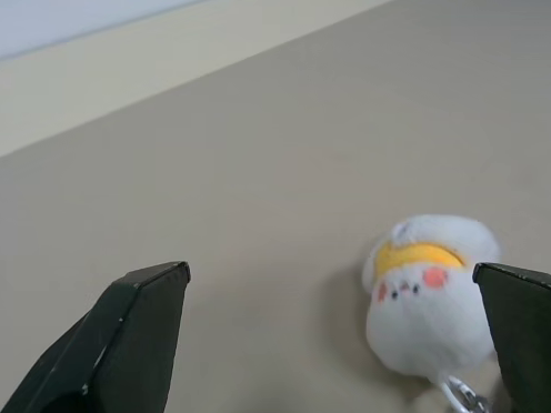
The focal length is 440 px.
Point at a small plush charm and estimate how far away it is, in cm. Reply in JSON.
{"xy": [427, 323], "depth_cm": 15.5}
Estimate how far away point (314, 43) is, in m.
0.453
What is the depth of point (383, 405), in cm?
17.5
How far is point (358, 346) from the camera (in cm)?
19.4
